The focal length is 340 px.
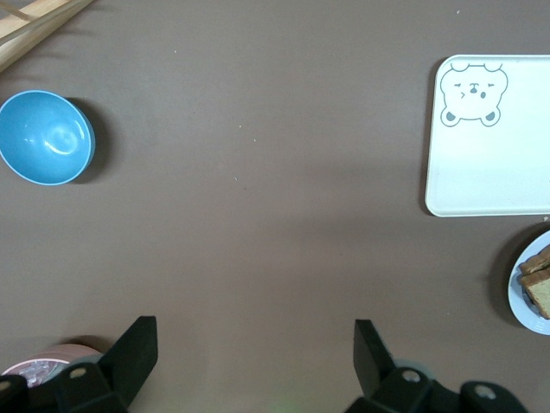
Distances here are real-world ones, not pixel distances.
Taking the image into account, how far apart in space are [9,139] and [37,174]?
0.193 ft

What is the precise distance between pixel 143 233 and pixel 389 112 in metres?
0.462

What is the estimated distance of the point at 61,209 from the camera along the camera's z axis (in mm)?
560

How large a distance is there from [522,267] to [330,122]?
429 millimetres

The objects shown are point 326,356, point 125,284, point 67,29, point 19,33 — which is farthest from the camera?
point 326,356

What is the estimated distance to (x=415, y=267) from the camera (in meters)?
0.614

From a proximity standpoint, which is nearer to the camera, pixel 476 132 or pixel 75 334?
pixel 476 132

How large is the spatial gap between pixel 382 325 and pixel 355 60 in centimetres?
47.9

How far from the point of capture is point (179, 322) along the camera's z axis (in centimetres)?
61.2

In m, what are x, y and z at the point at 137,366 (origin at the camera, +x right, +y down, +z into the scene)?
(-0.054, 0.063, 0.130)

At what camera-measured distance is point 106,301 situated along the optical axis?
1.957ft

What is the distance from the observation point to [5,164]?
1.775ft

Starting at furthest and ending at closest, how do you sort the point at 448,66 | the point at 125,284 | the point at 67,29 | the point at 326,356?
the point at 326,356, the point at 125,284, the point at 448,66, the point at 67,29

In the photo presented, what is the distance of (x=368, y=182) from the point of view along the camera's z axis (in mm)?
576

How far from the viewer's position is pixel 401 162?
0.572m

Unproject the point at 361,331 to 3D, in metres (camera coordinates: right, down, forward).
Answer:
(0.036, 0.051, 0.137)

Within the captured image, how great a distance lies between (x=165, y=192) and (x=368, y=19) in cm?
42.8

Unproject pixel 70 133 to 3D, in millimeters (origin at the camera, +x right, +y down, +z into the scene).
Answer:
(-319, -113, 524)

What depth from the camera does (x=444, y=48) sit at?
53.7 cm

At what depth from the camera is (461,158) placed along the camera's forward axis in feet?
1.881

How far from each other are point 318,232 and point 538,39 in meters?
0.475

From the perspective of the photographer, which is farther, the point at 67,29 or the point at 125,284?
the point at 125,284
